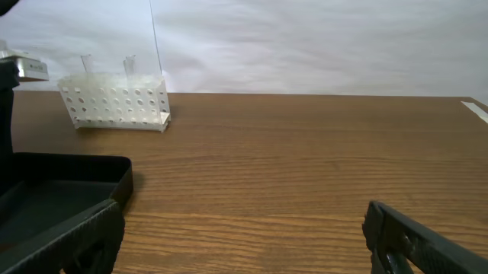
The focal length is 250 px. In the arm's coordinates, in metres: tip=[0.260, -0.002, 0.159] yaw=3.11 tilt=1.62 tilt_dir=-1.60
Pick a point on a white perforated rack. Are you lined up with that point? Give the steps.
White perforated rack: at (114, 103)
Where the gripper would land if lowered vertically: below the picture
Offset right in the picture ~ -0.255 m
Offset up in the picture ~ 0.326 m
Picture right, in the arm's axes = (cos(yaw), sin(yaw)) = (cos(3.11), sin(3.11)) = (-1.000, 0.032)
Picture up, in the arm's axes = (-sin(yaw), cos(yaw)) = (-0.032, -1.000)
Move = offset right * picture right + offset up * picture up = -0.255 * (-1.000, 0.032) + 0.326 * (-0.032, -1.000) = (0.245, -0.334) m
New position = tip + move = (0.260, -0.002) + (0.245, -0.334) = (0.505, -0.336) m
Distance to move = sqrt(0.245**2 + (-0.334)**2) = 0.414 m
Lined up (within 0.02 m)? 0.414 >= 0.02, so no
